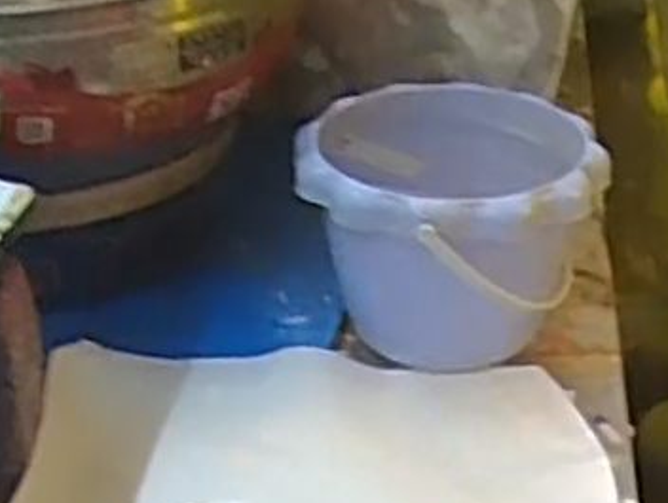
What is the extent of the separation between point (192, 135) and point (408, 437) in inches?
7.55

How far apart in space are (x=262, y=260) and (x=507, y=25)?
0.822 ft

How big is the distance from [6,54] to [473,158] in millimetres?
271

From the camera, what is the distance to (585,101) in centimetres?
110.2

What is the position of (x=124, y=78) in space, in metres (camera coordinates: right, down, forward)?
(-0.099, -0.082, 0.615)

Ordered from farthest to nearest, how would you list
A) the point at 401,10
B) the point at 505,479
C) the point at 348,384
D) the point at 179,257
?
the point at 401,10, the point at 179,257, the point at 348,384, the point at 505,479

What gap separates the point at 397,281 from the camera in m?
0.647

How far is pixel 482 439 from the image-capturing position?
0.633 m

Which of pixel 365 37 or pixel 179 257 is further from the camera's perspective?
pixel 365 37

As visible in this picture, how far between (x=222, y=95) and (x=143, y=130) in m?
0.047

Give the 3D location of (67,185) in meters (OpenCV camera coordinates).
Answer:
(-0.133, -0.033, 0.653)

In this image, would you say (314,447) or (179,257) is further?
(179,257)

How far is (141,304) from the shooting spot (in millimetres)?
715

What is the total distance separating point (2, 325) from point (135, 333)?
6.24 inches

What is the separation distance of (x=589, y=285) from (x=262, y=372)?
0.214 meters

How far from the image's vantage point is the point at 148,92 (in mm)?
625

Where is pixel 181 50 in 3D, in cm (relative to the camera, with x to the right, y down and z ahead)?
(-7.3, -9.7, 62.3)

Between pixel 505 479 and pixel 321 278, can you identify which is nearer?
pixel 505 479

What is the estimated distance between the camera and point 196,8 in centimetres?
61.1

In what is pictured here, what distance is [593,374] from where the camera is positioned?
26.66 inches

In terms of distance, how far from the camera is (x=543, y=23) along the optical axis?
85.6cm

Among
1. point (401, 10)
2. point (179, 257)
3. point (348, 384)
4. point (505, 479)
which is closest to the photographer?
point (505, 479)

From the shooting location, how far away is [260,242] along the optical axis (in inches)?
30.58
